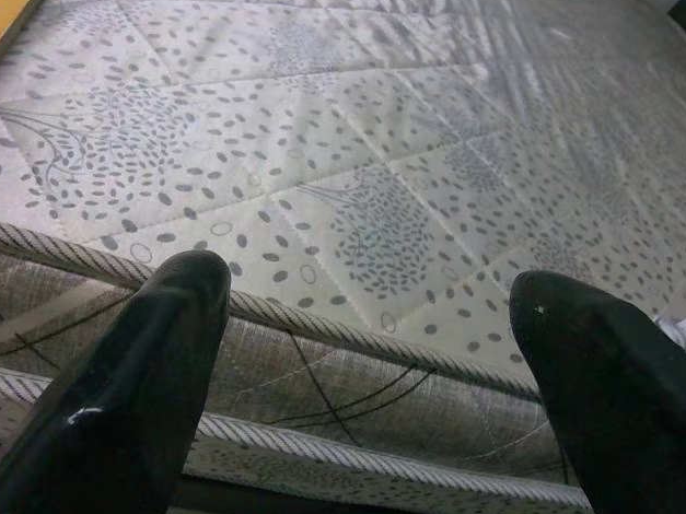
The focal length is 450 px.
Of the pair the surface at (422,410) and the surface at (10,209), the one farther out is the surface at (422,410).
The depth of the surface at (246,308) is 8 inches.
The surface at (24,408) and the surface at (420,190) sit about 10 inches from each other.
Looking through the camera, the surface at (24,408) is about 8 inches away.
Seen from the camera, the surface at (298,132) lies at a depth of 12 inches.
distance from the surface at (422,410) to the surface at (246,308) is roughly 4 inches
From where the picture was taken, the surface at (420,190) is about 12 inches away.
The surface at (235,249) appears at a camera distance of 9 inches.
